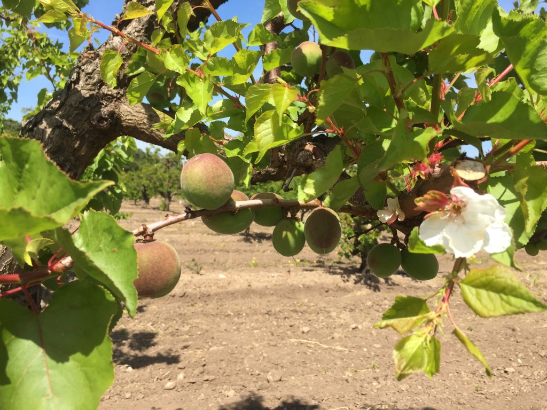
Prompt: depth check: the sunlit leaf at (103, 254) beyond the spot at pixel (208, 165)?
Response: no

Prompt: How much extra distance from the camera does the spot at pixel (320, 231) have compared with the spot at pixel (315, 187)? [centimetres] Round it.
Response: around 7 centimeters

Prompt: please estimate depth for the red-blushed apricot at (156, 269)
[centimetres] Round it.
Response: around 40 centimeters

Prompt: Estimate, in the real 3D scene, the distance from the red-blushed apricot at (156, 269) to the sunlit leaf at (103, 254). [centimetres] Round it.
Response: around 7 centimeters

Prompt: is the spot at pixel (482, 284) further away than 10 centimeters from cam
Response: yes

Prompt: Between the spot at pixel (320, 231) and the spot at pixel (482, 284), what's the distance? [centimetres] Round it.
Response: around 16 centimeters

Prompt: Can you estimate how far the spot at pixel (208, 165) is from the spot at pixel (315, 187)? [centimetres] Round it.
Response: around 9 centimeters

